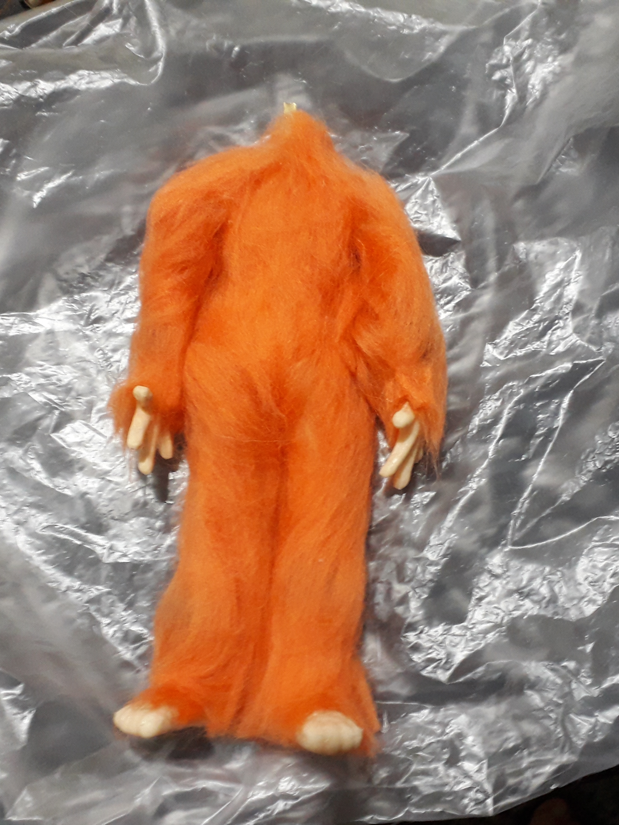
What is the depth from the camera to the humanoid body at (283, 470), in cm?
34.0
